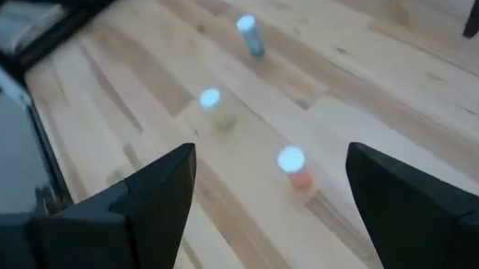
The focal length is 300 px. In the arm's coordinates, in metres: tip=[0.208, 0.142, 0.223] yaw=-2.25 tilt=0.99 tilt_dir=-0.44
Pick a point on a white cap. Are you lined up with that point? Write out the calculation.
White cap: pixel (291, 157)
Spot straight below the gripper: (338, 252)
Offset right in the picture ≈ -0.029 m
Offset up in the picture ≈ 0.082 m
Picture right, in the arm's axes = (cos(yaw), sin(yaw)) = (cos(-2.25), sin(-2.25)) = (-0.628, -0.778)
Picture up, in the arm's axes = (-sin(yaw), cos(yaw)) = (0.778, -0.628)
Move = offset right × picture right + offset up × picture up = -0.029 × (-0.628, -0.778) + 0.082 × (0.778, -0.628) = (0.082, -0.029) m
Goal = tip + move = (0.208, 0.142) + (0.082, -0.029) = (0.290, 0.113) m
Distance to move = √(0.082² + (-0.029)²) = 0.087 m
Lined up (within 0.02 m)? 0.087 ≥ 0.02, so no
